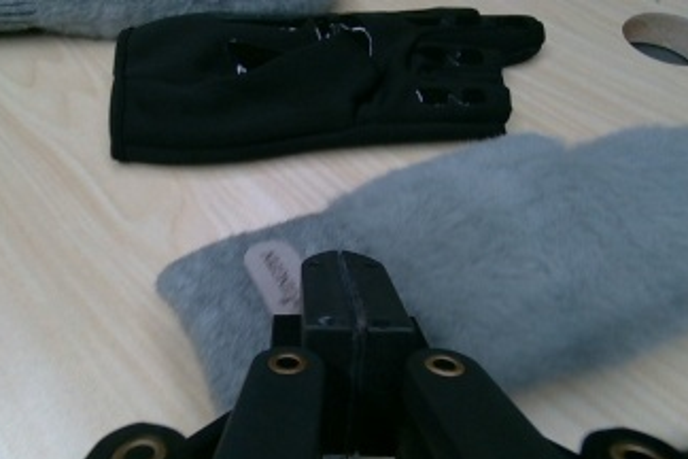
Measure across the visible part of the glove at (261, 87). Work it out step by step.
Actual span: about 18.0 cm
Endpoints: (114, 91), (503, 81)
Span in pixels = sqrt((503 - 114)^2 + (91 - 81)^2) = 389 px
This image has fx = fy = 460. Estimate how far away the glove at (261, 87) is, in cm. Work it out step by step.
Distance from the camera = focal length * actual span / span in pixels = 460 * 18.0 / 389 = 21.3 cm
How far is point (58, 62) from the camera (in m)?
0.25
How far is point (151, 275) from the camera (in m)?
0.18
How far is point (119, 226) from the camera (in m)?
0.19
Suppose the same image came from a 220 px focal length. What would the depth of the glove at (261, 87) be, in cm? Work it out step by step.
Distance from the camera = focal length * actual span / span in pixels = 220 * 18.0 / 389 = 10.2 cm
